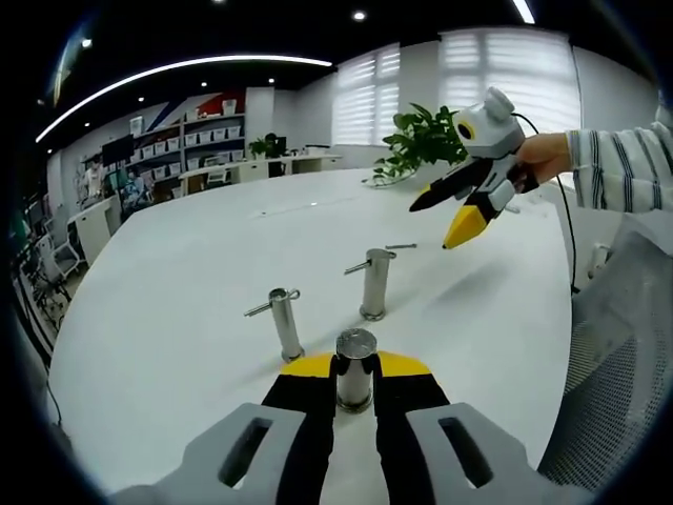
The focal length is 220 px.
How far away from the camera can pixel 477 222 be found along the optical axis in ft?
0.61

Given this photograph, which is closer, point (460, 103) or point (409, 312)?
point (409, 312)

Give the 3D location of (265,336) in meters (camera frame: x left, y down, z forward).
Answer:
(0.076, 0.070, 0.178)

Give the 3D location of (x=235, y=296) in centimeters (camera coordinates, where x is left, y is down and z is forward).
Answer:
(13.0, 4.4, 22.2)

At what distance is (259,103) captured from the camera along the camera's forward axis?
4032mm

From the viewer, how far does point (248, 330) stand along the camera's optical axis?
0.591 feet

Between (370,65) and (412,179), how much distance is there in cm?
340.9

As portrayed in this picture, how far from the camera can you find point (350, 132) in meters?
3.52

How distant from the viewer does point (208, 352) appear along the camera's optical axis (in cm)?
15.0

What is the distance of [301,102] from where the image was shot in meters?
4.46

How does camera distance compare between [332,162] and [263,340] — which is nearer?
[263,340]

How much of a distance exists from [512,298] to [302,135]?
553.3 centimetres

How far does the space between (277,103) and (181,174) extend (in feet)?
9.33

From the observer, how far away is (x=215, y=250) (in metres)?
0.31

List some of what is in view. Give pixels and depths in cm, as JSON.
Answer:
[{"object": "bare metal pin", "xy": [357, 363], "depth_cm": 9.8}]

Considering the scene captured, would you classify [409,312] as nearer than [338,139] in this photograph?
Yes

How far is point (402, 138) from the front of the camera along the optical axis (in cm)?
74.7

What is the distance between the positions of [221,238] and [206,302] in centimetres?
19.0
